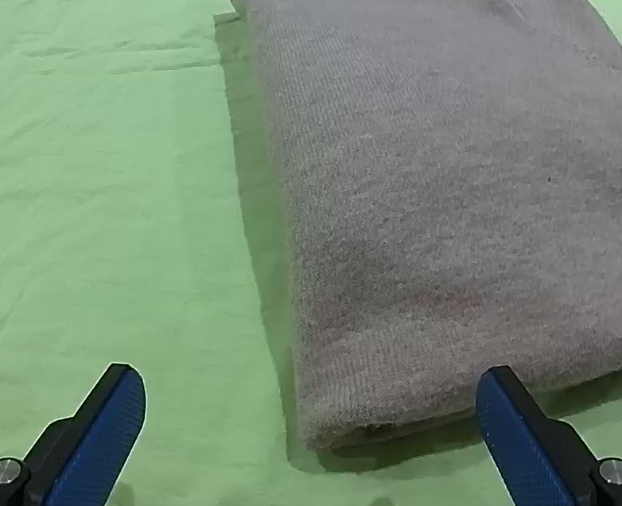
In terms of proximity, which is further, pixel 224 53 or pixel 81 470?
pixel 224 53

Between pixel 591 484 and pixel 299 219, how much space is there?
0.420ft

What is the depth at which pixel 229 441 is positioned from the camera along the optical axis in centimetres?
17.0

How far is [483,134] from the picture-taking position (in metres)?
0.180

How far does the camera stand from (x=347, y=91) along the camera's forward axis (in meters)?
0.194

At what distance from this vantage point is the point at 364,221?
16.4 cm

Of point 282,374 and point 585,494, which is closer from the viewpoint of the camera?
point 585,494

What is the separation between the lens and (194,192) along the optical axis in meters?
0.238

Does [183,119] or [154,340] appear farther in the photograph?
[183,119]

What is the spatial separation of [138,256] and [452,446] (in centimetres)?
15.7

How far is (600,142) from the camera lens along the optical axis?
0.179 meters

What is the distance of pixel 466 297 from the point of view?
0.510 ft

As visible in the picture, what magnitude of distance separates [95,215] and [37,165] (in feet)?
0.206

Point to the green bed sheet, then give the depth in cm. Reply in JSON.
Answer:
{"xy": [1, 221], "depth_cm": 22.8}

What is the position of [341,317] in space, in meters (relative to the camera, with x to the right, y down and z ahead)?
(0.010, 0.021, 0.160)

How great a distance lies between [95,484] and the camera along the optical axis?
83 millimetres

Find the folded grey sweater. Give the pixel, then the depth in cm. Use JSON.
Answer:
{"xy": [471, 189], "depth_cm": 16.9}

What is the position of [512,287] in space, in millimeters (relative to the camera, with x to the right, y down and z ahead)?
(68, 12, 156)

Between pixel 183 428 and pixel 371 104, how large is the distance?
0.145 meters
